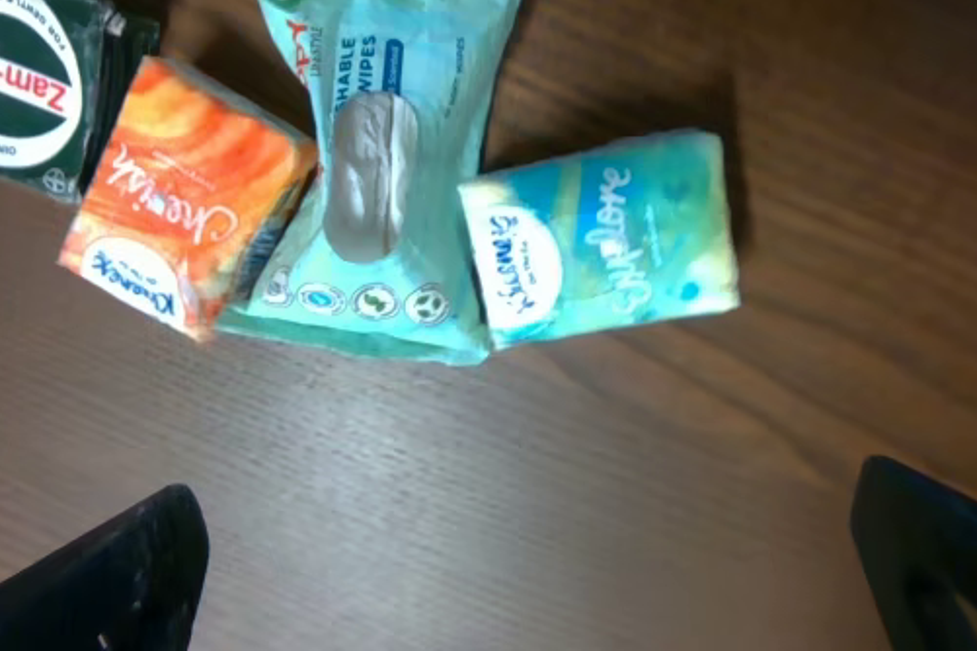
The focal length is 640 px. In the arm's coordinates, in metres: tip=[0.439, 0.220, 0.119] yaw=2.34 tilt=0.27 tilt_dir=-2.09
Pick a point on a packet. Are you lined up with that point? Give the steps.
Packet: at (593, 223)
Going straight down, the gripper lands at: (543, 339)
Error right in the image ≈ 0.015 m
Error up in the image ≈ 0.041 m
Image right, in the arm's axes = (cos(yaw), sin(yaw)) = (cos(2.34), sin(2.34)) = (-0.696, 0.718)
Image up, in the arm's axes = (-sin(yaw), cos(yaw)) = (-0.718, -0.696)
Move = error right × image right + error up × image up = 0.015 × (-0.696, 0.718) + 0.041 × (-0.718, -0.696) = (-0.040, -0.018) m
New position = tip + move = (0.439, 0.220) + (-0.040, -0.018) = (0.399, 0.202) m
Distance to move = √((-0.040)² + (-0.018)²) = 0.044 m
Lined up (within 0.02 m)? 0.044 ≥ 0.02, so no
